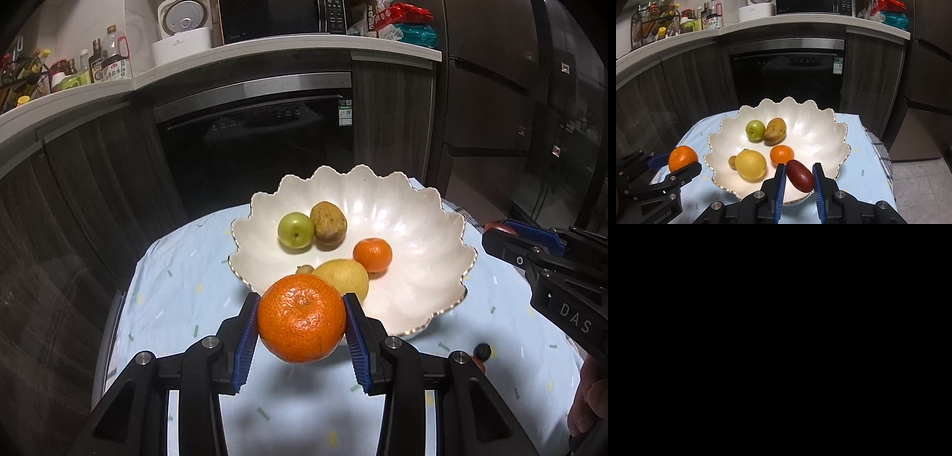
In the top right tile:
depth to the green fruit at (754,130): 32.0 centimetres
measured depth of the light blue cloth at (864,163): 27.9 centimetres
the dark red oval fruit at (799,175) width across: 1.7 centimetres
